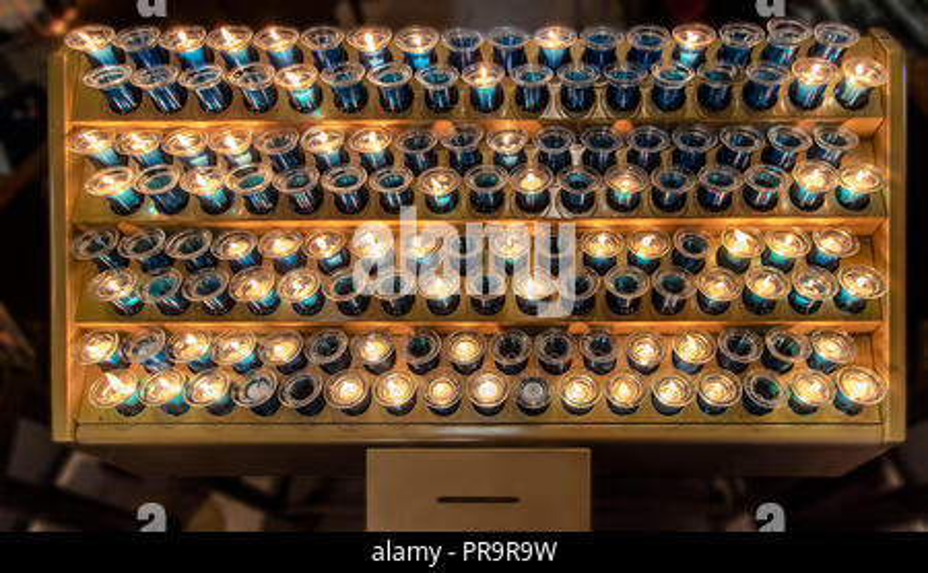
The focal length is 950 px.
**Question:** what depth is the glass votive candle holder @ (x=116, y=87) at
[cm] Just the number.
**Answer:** 115

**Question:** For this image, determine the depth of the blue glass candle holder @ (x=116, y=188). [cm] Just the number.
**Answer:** 115

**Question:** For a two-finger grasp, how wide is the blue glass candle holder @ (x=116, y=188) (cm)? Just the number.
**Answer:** 5

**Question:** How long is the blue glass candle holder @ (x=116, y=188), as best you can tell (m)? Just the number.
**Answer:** 0.07

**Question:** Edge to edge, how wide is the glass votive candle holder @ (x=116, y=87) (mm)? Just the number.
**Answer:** 48

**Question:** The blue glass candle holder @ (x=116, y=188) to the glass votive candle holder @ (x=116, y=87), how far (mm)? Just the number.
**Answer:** 124

